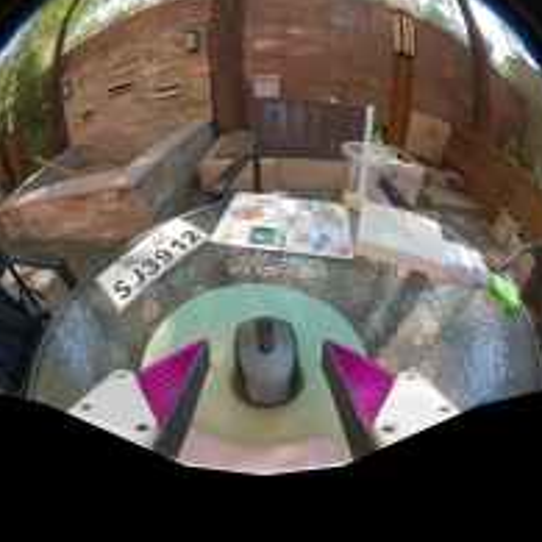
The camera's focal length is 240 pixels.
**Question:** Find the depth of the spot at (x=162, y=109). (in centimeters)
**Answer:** 232 cm or so.

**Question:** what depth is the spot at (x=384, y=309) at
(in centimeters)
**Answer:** Depth: 27 cm.

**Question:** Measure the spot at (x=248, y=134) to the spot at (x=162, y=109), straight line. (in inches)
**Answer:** It's about 48 in.

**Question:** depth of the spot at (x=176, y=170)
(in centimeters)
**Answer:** It's about 175 cm away.

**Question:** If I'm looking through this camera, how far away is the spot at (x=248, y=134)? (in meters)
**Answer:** The camera is 2.39 m from the spot at (x=248, y=134).

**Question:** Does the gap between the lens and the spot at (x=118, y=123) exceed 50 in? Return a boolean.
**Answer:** true

